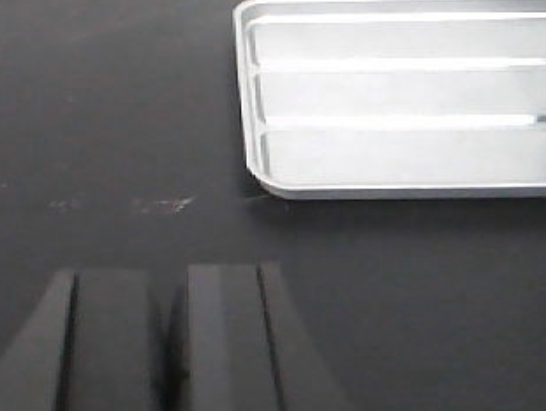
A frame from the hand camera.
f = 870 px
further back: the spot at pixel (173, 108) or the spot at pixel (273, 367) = spot at pixel (173, 108)
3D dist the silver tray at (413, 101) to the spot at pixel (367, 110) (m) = 0.022
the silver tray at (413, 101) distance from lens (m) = 0.389
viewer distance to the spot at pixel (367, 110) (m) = 0.382
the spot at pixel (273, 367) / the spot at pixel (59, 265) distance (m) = 0.225
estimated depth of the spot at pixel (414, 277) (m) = 0.316
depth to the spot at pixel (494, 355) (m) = 0.294
